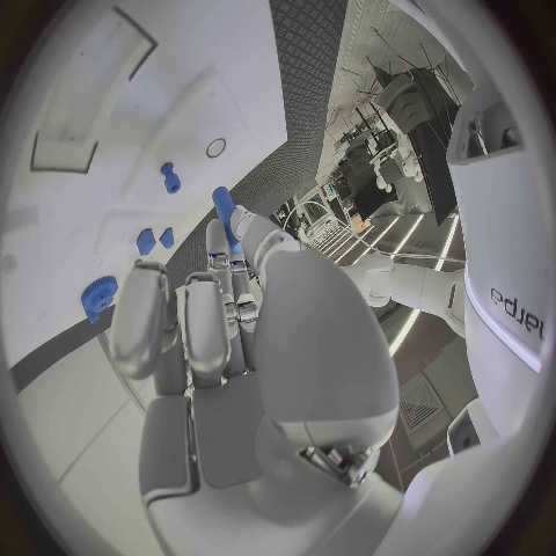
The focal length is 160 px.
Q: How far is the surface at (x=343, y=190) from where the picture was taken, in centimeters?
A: I'd estimate 256.8 cm.
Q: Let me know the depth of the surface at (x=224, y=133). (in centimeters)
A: About 11.9 cm.
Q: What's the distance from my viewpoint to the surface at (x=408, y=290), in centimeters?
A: Depth: 30.1 cm.
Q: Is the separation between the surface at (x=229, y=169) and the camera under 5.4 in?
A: no
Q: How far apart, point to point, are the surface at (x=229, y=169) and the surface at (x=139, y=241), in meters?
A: Estimated: 0.131 m.
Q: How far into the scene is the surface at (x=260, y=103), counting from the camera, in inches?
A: Depth: 4.4 in.
